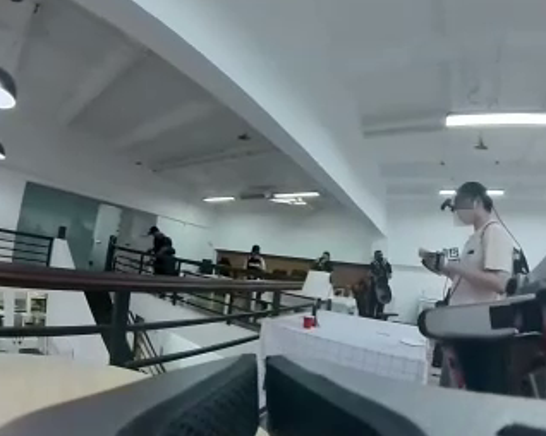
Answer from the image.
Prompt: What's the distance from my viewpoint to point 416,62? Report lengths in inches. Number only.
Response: 108.7

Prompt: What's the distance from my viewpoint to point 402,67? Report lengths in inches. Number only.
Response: 114.6

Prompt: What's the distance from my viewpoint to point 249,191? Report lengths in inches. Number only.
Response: 275.9

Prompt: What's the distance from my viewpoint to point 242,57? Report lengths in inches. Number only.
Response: 62.5

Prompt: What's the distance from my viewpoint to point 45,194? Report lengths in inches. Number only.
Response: 188.4

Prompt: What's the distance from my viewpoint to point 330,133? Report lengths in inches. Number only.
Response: 116.9

